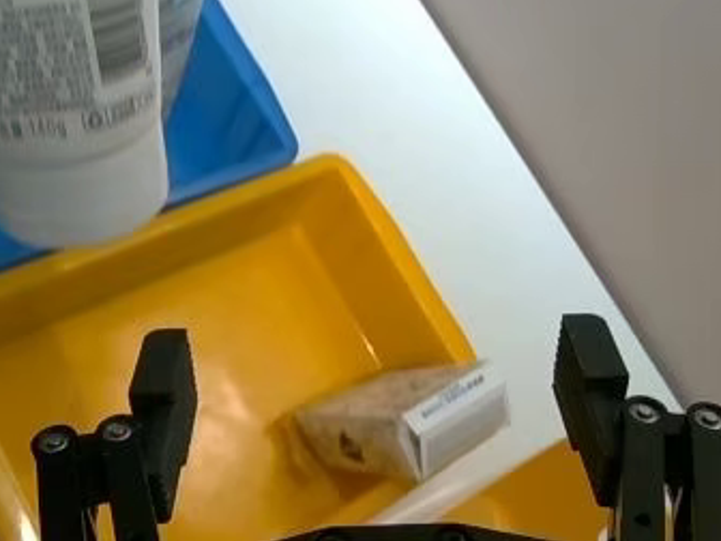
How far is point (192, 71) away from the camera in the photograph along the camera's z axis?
516 millimetres

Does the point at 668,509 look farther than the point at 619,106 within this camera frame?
No

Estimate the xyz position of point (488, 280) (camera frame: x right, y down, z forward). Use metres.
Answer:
(0.088, 0.007, 0.586)

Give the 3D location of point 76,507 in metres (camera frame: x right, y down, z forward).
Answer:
(-0.049, 0.041, 0.143)

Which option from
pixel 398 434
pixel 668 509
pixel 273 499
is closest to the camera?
pixel 668 509

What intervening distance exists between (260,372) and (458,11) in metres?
0.345

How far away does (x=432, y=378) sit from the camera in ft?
1.416

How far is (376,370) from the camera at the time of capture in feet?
1.653

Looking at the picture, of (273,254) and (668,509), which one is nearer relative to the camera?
(668,509)

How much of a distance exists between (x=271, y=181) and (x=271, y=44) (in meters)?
0.170

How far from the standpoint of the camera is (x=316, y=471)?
0.465m

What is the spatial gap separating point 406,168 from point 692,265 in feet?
0.691

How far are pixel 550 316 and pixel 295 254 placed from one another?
0.194 m

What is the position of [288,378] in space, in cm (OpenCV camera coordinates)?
(-4.1, 6.2, 48.1)

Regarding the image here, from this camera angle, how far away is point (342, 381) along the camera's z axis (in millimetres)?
493

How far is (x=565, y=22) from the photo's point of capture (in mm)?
589

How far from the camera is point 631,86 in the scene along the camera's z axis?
0.573 metres

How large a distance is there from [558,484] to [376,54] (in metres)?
0.337

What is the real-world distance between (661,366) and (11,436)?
45.1cm

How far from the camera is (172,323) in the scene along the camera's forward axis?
46.7 cm

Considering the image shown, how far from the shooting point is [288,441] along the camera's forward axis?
0.467 m

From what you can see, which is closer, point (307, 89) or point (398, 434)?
point (398, 434)

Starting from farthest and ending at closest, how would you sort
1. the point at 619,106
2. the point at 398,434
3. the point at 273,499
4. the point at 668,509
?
the point at 619,106
the point at 273,499
the point at 398,434
the point at 668,509
